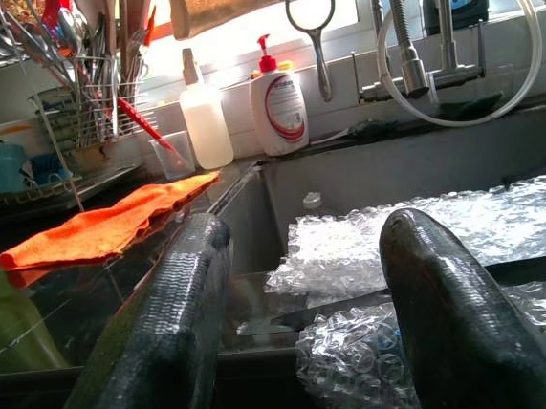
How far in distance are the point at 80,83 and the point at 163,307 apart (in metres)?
0.584

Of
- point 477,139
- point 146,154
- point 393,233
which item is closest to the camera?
point 393,233

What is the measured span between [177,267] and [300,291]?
0.124m

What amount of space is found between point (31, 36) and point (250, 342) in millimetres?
551

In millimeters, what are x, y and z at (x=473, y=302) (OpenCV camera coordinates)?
(33, 16, 62)

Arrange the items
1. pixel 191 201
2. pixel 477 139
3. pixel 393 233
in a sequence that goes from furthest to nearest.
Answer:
1. pixel 477 139
2. pixel 191 201
3. pixel 393 233

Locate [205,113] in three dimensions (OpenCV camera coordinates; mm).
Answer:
(-119, -159, 668)

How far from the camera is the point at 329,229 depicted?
216 mm

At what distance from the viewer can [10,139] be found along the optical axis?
66.3 cm

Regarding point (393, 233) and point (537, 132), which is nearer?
point (393, 233)

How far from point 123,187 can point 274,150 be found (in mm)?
281

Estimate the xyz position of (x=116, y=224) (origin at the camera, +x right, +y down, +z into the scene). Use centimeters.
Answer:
(-18.6, 2.3, 45.4)

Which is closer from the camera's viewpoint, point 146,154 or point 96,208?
point 96,208

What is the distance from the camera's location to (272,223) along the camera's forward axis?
648mm

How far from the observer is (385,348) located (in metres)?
0.143

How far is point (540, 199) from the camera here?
0.183 m

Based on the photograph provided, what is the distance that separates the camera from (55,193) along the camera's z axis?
59.4 cm

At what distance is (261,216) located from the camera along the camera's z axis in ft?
1.958

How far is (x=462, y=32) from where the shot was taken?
577mm

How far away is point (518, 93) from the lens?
562 millimetres

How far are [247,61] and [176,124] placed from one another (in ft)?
0.601

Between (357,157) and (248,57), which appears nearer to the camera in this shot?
(357,157)

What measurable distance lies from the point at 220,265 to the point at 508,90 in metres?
0.649
